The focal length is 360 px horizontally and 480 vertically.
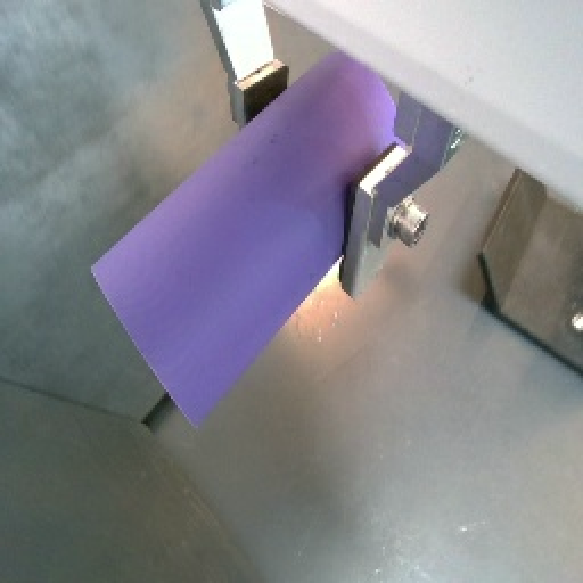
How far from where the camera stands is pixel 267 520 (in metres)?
0.200

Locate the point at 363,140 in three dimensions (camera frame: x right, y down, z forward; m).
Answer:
(0.028, -0.041, 0.127)

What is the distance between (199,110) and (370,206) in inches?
7.08

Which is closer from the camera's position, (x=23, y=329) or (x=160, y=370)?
(x=160, y=370)

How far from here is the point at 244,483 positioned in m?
0.209

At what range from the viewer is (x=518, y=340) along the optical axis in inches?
9.92

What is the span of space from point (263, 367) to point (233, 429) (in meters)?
0.037

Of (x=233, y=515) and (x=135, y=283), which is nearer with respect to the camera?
(x=135, y=283)

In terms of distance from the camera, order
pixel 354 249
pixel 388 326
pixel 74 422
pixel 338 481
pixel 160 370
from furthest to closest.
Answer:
pixel 388 326 → pixel 338 481 → pixel 74 422 → pixel 354 249 → pixel 160 370

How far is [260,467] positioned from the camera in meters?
0.213

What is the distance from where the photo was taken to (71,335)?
0.657ft

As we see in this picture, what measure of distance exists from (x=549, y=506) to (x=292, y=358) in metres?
0.163

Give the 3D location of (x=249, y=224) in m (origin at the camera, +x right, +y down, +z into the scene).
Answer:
(-0.011, -0.016, 0.111)

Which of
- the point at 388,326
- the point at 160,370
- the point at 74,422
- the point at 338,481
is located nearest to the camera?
the point at 160,370

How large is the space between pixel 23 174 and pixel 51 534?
5.56 inches

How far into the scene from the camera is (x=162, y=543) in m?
0.164

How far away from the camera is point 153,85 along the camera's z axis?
0.233 metres

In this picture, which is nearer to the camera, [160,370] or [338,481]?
[160,370]

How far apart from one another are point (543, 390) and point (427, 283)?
0.092 metres

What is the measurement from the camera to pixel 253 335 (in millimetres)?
116

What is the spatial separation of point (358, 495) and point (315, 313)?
99 millimetres

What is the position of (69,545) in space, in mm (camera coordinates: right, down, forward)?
(-85, 74, 139)

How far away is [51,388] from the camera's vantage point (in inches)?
7.67
